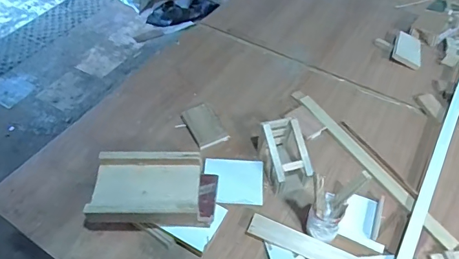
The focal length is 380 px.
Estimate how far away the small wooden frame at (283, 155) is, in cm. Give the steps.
Edges: (273, 120), (295, 191)
Actual size ≈ 16.0 cm
Apparent size = √((295 − 273)² + (191 − 120)²) = 74 px
Distance from the camera = focal length × actual size ÷ apparent size = 380 × 16.0 ÷ 74 = 82.2 cm
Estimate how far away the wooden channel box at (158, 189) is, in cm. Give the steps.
Edges: (94, 186), (217, 190)
Actual size ≈ 23.3 cm
Apparent size = √((217 − 94)² + (190 − 186)²) = 123 px
Distance from the camera = focal length × actual size ÷ apparent size = 380 × 23.3 ÷ 123 = 72.0 cm
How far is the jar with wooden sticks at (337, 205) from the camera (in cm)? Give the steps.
Edges: (364, 170), (321, 241)
Actual size ≈ 15.4 cm
Apparent size = √((364 − 321)² + (241 − 170)²) = 83 px
Distance from the camera = focal length × actual size ÷ apparent size = 380 × 15.4 ÷ 83 = 70.5 cm
